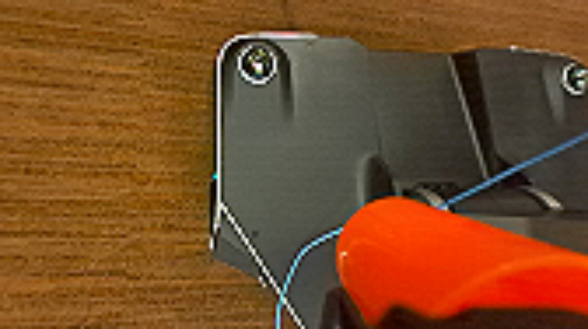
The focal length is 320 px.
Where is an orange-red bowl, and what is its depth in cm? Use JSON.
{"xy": [456, 257], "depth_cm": 10.7}
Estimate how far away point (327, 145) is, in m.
0.44
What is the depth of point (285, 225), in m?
0.41
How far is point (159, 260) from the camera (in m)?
0.62
